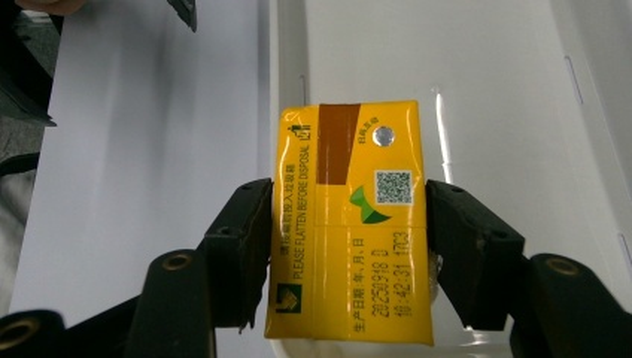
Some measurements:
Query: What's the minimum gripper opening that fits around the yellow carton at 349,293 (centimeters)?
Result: 3.9 cm
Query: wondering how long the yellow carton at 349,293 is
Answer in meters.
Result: 0.061 m
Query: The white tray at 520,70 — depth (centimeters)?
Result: 21.3 cm
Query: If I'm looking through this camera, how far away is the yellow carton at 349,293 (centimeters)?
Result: 8.0 cm
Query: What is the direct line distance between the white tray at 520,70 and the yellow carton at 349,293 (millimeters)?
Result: 209 mm
